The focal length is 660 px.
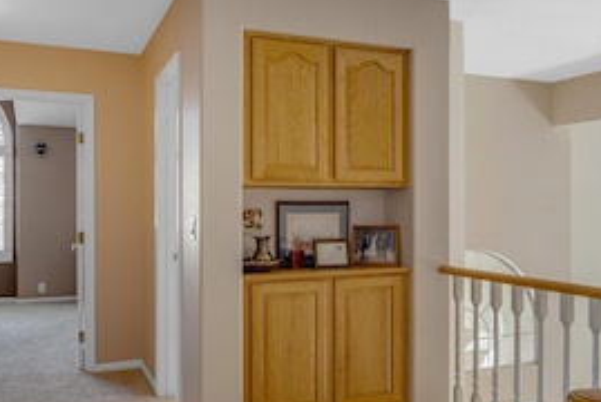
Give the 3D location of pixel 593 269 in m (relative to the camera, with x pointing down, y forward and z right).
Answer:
(0.66, 6.12, 2.85)

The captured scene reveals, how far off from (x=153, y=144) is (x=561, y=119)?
3.56m

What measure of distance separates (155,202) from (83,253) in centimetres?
94

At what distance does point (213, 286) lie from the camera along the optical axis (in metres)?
3.19

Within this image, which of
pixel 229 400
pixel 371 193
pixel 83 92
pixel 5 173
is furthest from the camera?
pixel 5 173

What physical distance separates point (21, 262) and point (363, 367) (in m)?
6.72

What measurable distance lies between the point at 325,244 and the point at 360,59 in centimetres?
102

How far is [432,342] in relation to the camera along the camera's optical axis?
3588 millimetres

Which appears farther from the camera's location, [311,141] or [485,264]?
[485,264]

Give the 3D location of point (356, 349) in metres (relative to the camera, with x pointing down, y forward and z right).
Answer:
(0.79, 3.48, 0.31)

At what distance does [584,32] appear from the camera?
13.8ft

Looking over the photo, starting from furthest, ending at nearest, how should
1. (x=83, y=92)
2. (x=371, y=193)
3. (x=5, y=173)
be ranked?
(x=5, y=173)
(x=83, y=92)
(x=371, y=193)

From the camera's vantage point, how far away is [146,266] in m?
5.01

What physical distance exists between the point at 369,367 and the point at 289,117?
139 centimetres

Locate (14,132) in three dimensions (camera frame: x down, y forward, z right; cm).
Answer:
(-88, 903, -362)

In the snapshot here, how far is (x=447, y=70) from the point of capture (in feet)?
12.0

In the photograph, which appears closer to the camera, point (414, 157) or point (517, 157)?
point (414, 157)

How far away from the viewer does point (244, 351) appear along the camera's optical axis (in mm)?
3277

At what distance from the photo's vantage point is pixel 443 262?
11.9 feet

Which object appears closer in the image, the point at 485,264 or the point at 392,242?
the point at 392,242

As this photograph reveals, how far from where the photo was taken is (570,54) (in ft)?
15.9

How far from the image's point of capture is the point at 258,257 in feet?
11.3

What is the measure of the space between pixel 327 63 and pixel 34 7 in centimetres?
179
